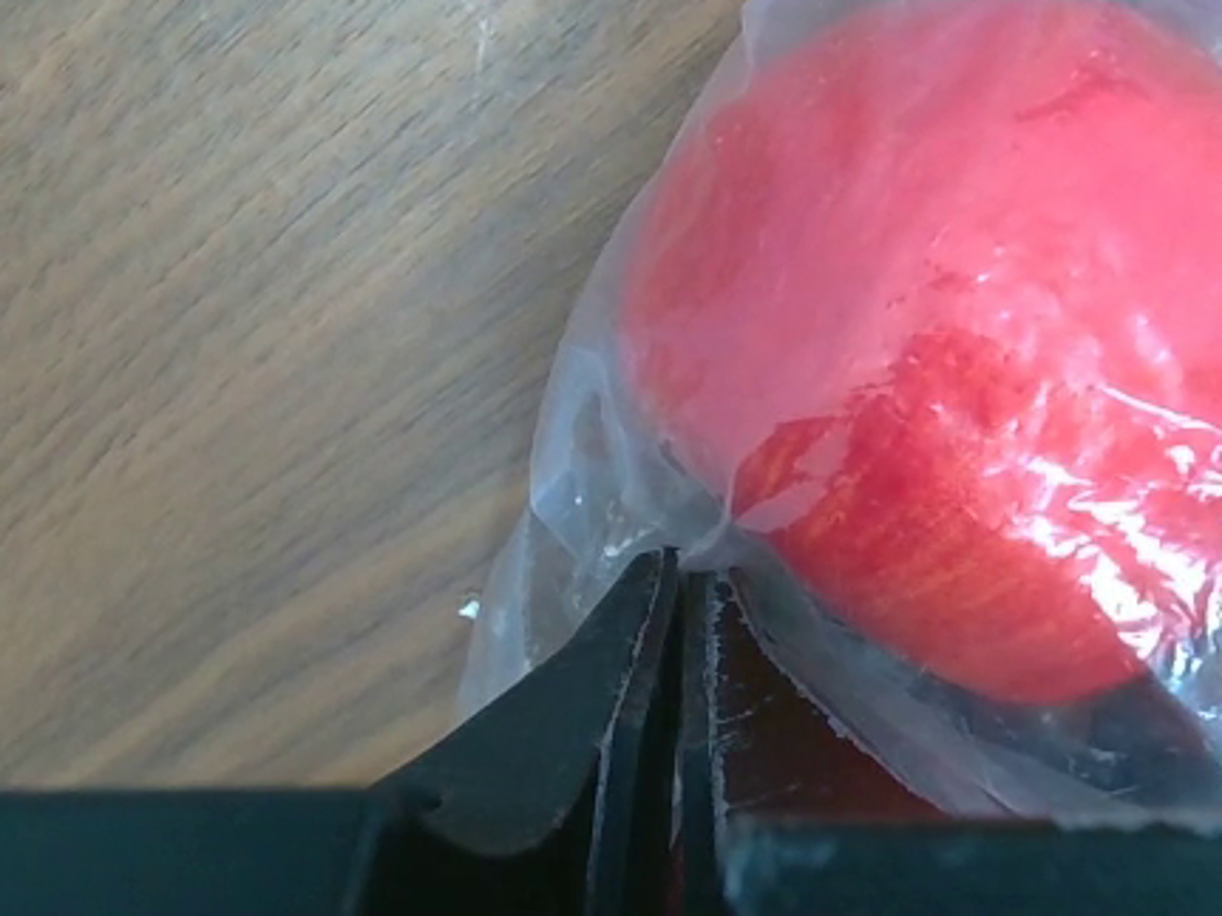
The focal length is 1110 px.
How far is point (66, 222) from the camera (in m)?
0.163
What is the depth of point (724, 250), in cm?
11.0
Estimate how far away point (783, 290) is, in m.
0.107
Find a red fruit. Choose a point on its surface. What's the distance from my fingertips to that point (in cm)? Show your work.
Where the fingertips would meet: pixel (685, 580), depth ≈ 14.8 cm
Red fruit: pixel (976, 290), depth ≈ 10.3 cm
Ahead = object depth − fingertip depth = 10.3 − 14.8 = -4.5 cm
Right of the fingertips ≈ 3.0 cm
Down from the fingertips ≈ -3.4 cm
Distance = √(ahead² + right² + down²) = √((-4.5)² + 3.0² + (-3.4)²) = 6.4 cm
